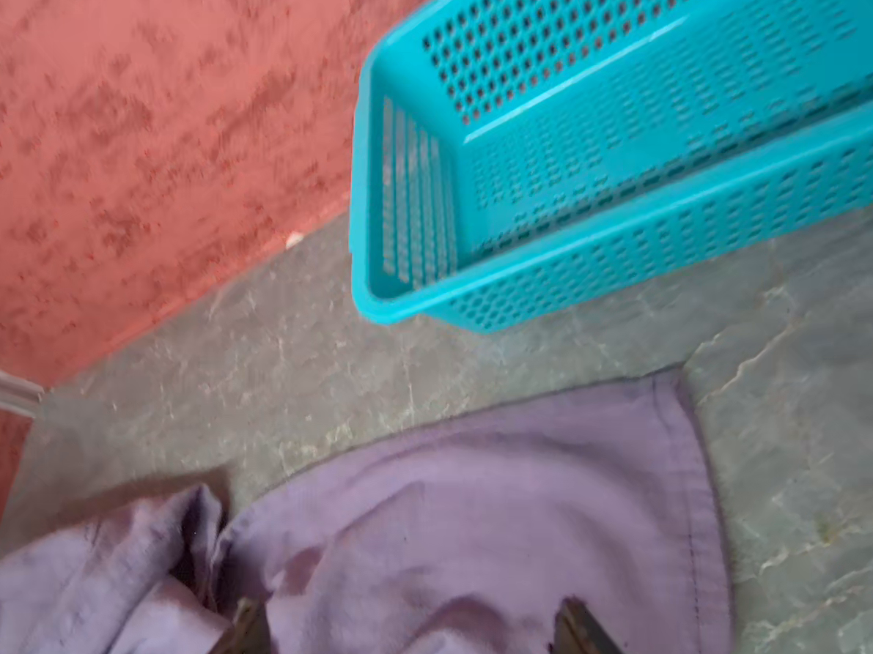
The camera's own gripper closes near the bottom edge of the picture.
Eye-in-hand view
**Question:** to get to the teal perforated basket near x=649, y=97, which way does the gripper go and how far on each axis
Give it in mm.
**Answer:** 181 right, 85 up and 351 forward

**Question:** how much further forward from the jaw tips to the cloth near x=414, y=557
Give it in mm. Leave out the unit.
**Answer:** 179

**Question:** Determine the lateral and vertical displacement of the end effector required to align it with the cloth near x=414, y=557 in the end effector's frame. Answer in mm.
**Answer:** 5 right and 174 down

